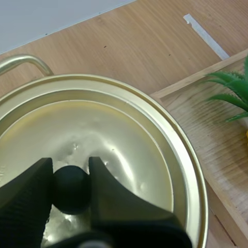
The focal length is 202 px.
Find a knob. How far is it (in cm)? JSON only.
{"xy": [71, 193], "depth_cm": 11.3}
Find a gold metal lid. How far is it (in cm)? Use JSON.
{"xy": [96, 124], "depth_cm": 14.8}
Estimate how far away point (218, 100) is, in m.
0.226
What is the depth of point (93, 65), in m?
0.252
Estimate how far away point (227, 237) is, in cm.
18.6
